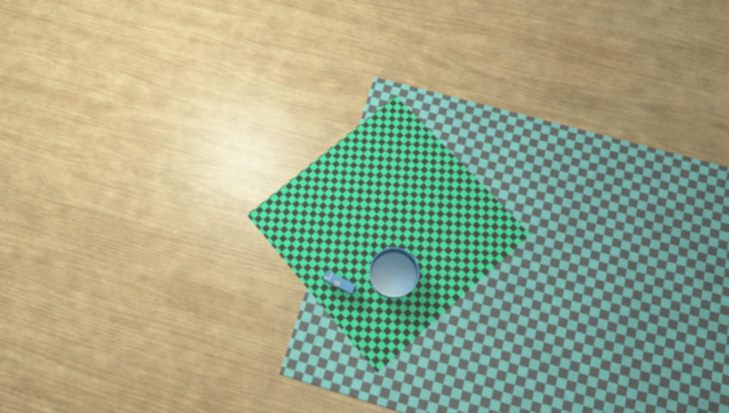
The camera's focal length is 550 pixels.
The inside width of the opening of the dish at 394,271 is 94 millimeters.
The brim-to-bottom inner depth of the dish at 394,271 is 36 millimeters.
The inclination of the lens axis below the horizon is 74°.
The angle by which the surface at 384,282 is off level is 0°.
